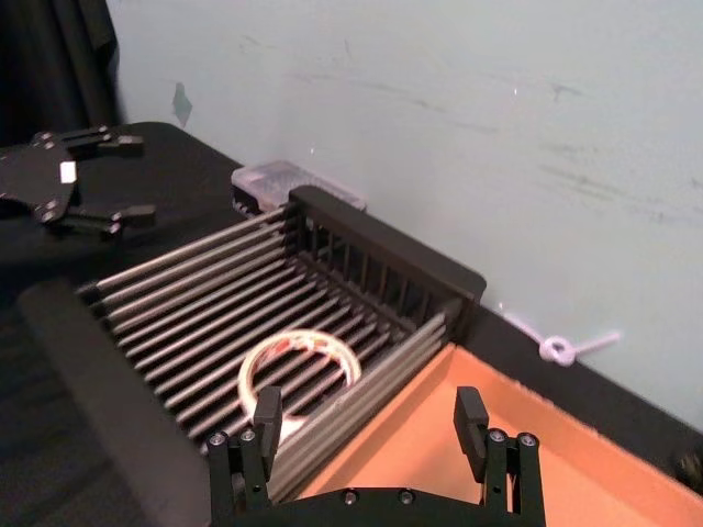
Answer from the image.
In the real scene, the spot at pixel (136, 359) and the spot at pixel (243, 371) are separated by 98 millimeters, point to point.
The spot at pixel (361, 485) lies at roughly 287 millimeters from the camera.
Weighing the spot at pixel (136, 359) against the spot at pixel (386, 114) for camera distance, the nearer is the spot at pixel (136, 359).
From where the picture was taken, the spot at pixel (545, 175) is about 348 millimeters away.
The spot at pixel (95, 220) appears at a camera distance of 316 millimeters.
The spot at pixel (45, 220) appears at a camera distance of 303 millimeters.
